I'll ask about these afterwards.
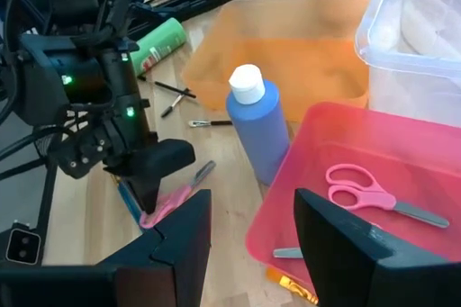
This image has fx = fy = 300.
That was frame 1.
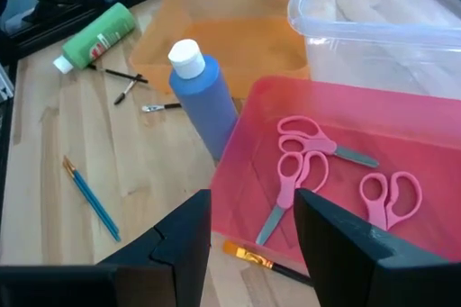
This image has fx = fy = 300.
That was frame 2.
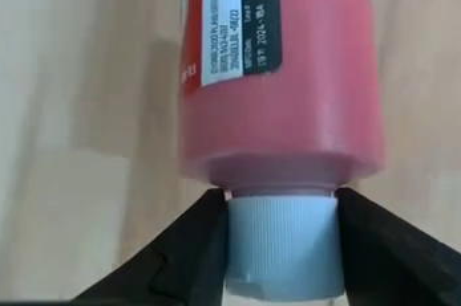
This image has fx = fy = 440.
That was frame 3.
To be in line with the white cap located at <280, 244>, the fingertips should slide 0.3 cm left.
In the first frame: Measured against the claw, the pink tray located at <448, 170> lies right.
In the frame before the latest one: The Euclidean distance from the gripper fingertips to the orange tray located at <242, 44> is 41.7 cm.
